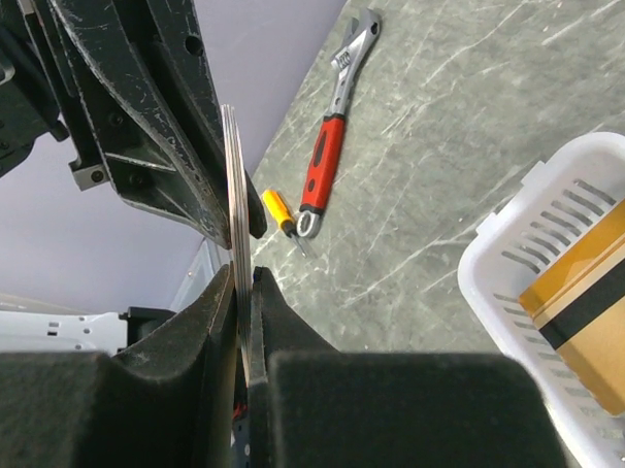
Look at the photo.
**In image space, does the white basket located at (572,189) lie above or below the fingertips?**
In the image, the white basket located at (572,189) is above the fingertips.

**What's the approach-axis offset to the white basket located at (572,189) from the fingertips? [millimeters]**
74 millimeters more.

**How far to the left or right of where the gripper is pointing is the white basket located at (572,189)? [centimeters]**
Estimate: 16.1 centimeters to the right.

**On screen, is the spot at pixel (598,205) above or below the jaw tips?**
The spot at pixel (598,205) appears above the jaw tips in the image.

